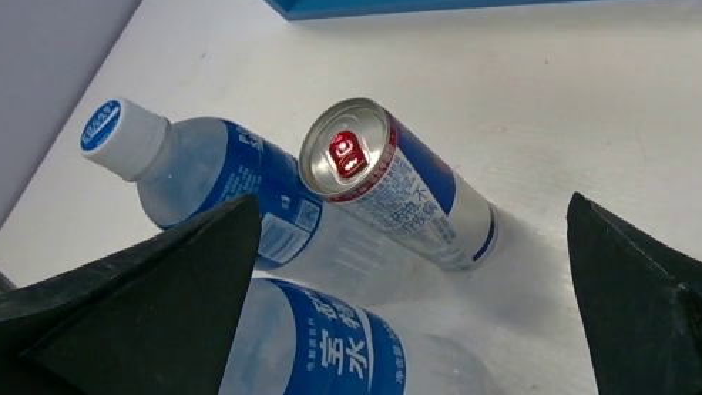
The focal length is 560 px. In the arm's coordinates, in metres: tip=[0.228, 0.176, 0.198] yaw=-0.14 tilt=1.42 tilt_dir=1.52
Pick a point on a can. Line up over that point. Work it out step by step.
Can: pixel (363, 161)
Spot straight below the gripper: (607, 336)
Gap right in the image ≈ -0.065 m
Gap up in the image ≈ 0.060 m
Image right, in the arm's axes = (cos(yaw), sin(yaw)) = (cos(-0.14), sin(-0.14)) = (0.990, -0.140)
Image up, in the arm's axes = (-sin(yaw), cos(yaw)) = (0.140, 0.990)
Move = gap right × image right + gap up × image up = -0.065 × (0.990, -0.140) + 0.060 × (0.140, 0.990) = (-0.056, 0.068) m
Target = tip + move = (0.228, 0.176) + (-0.056, 0.068) = (0.172, 0.244) m
Distance to move = √((-0.056)² + 0.068²) = 0.088 m
Lined up before moving (within 0.02 m)? 0.088 ≥ 0.02, so no
